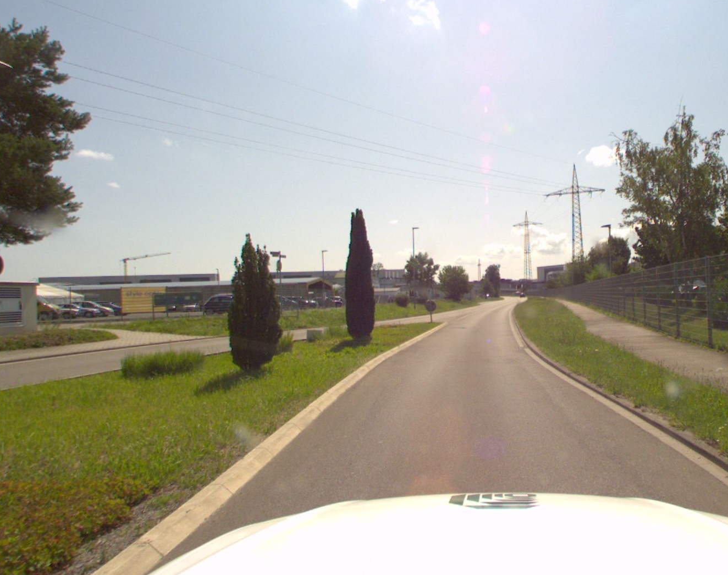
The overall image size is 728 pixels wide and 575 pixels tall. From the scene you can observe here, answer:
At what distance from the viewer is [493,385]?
877 centimetres

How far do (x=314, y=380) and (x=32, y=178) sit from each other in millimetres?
12425

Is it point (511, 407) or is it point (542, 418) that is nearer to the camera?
point (542, 418)

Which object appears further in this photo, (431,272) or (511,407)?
(431,272)

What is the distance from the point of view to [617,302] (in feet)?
81.1

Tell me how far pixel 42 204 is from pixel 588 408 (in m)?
17.6

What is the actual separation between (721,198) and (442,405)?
19.7 meters

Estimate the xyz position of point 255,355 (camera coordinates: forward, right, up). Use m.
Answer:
(10.98, -1.91, -1.30)

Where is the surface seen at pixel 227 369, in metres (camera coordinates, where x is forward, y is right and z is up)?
(12.28, -2.70, -1.72)

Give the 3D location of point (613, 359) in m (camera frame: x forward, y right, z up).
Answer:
(9.78, 4.97, -1.42)

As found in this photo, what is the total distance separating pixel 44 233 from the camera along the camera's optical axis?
20027 mm

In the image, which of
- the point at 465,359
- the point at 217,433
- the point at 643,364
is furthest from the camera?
the point at 465,359

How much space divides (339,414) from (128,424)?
7.93ft

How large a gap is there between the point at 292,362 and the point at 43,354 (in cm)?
864

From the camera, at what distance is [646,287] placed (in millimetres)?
17497

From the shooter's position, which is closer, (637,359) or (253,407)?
(253,407)

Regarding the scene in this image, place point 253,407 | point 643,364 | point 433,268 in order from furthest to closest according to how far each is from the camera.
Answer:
point 433,268, point 643,364, point 253,407

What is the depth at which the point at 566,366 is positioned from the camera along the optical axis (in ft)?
32.3

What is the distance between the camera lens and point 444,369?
11.2 metres

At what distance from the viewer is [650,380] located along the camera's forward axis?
7.19 meters

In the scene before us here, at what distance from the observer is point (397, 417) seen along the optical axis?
22.5 feet

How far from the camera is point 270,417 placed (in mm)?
7133

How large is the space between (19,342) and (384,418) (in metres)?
16.2
